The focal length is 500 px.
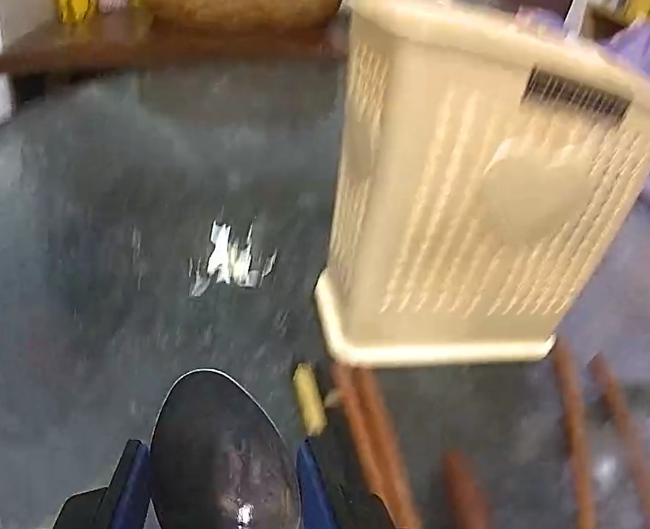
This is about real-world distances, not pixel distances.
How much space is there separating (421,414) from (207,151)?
274 mm

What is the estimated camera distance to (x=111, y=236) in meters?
0.28

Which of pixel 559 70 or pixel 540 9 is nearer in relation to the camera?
pixel 559 70

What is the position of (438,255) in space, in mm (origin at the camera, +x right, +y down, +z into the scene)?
(47, -4, 202)

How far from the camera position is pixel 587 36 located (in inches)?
44.25

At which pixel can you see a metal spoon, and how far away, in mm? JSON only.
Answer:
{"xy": [228, 483], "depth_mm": 102}

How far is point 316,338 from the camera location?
0.808 feet

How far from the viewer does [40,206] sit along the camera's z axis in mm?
301

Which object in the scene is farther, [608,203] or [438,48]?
[608,203]

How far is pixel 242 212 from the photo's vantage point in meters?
0.33

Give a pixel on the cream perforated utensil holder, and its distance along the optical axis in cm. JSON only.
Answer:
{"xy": [479, 199], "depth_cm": 18.4}

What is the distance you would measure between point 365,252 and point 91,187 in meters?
0.23

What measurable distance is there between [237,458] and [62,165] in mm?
331

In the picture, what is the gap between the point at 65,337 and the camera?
0.22 metres

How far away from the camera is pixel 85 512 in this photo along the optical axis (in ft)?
0.25

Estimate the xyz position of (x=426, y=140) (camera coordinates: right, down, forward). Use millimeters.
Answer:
(35, -42, 164)

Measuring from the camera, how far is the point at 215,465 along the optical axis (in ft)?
0.34

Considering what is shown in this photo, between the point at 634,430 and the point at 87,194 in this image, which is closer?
the point at 634,430

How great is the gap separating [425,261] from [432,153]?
0.05 metres
